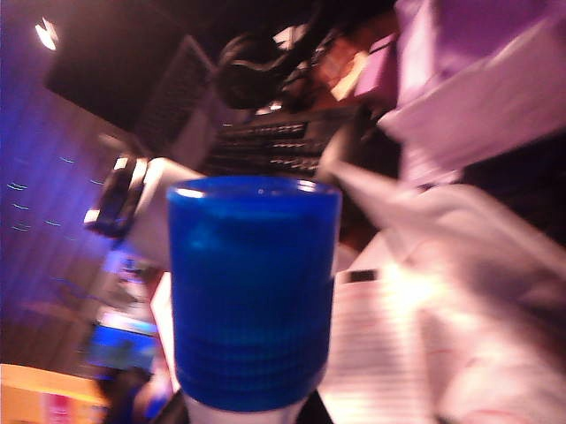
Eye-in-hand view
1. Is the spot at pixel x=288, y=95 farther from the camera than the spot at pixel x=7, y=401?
no
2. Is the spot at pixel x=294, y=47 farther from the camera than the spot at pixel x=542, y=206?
yes
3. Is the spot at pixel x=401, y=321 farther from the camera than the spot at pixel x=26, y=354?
no
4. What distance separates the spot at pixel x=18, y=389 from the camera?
96.0 cm
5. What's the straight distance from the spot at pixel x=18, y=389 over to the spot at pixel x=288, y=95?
96.0 cm
